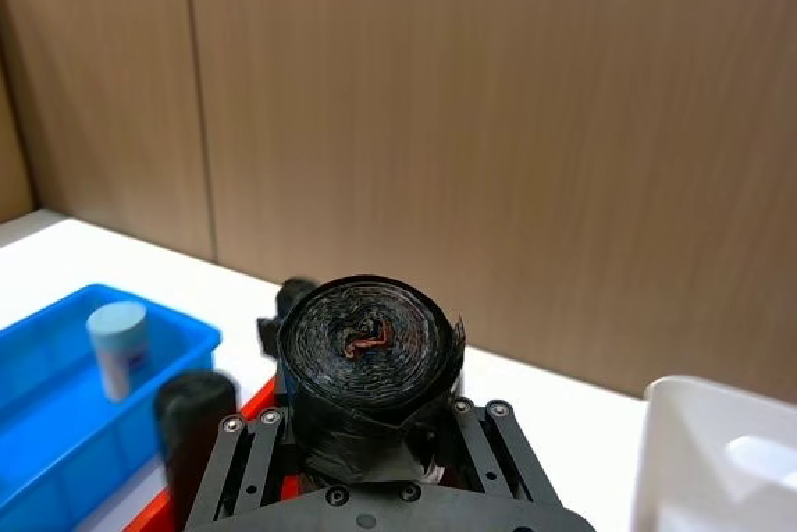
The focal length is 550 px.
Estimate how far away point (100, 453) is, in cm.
39.3
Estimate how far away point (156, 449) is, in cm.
45.0
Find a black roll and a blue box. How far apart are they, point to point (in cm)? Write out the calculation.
Black roll: pixel (372, 351), depth: about 12.6 cm
Blue box: pixel (75, 454), depth: about 37.1 cm
Gap across the image: about 23.8 cm
Depth gap = 37.1 - 12.6 = 24.5 cm
Distance = sqrt(gap across the image^2 + depth gap^2) = sqrt(23.8^2 + 24.5^2) = 34.2 cm
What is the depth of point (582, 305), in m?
0.51
